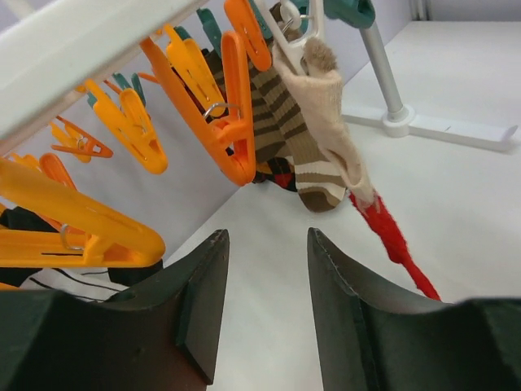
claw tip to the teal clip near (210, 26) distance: 279 mm
